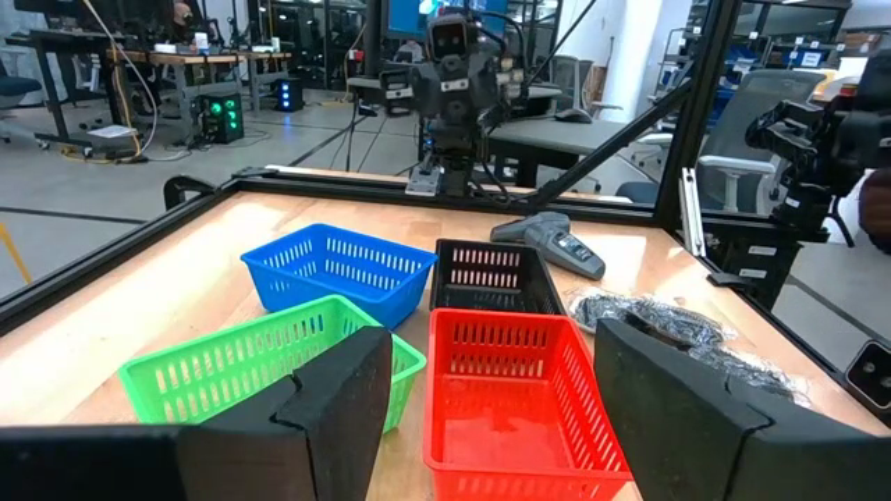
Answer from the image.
Which lateral direction should the green basket seen at 187,382 be displaced in so that it is horizontally centred in the frame, the camera remaining stationary? Answer in JSON.

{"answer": "right"}

Given a maximum fingertip travel of 25 centimeters, is the blue basket seen at 323,262 within reach of the gripper? Answer in JSON.

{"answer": false}

So to get the green basket seen at 187,382 to the blue basket seen at 323,262, are we moving it closer to the camera or farther from the camera? Answer in JSON.

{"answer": "farther"}

In screen terms, is the green basket seen at 187,382 up or down from the blue basket seen at 323,262? Answer in JSON.

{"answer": "down"}

